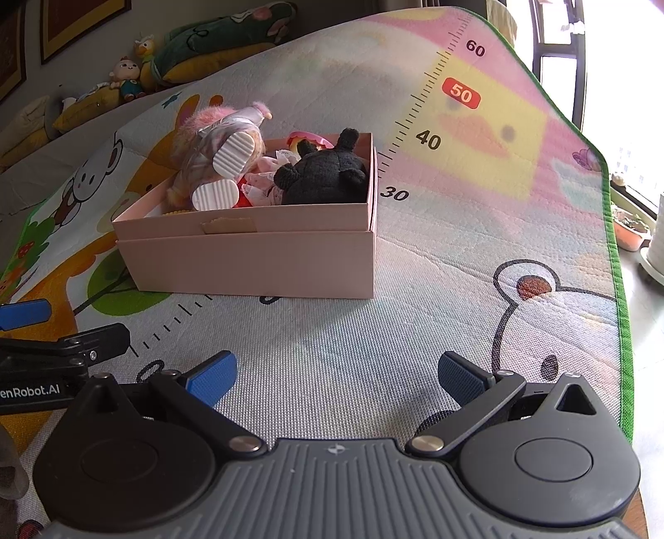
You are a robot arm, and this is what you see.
Is the gap between the camera and the point at (539, 421) smaller than 1.2 inches? no
How far off is the point at (571, 364) from whoever took this picture? In inches, please. Digits only. 5.8
Camera-to-point at (157, 92) range? In inches, please. Digits only. 34.3
What is the distance between the camera and the point at (547, 164)? In inches, please. Digits only. 12.6
Quick one: depth of the point at (448, 328)? In inches, please. Digits only. 7.2
Where along the depth axis is the point at (575, 301), counting from the camera? In inches, please. Digits only. 7.5
Estimate, in the real 3D scene, the distance from the point at (575, 301) to the point at (539, 421). In inches, please. Digits only. 7.6
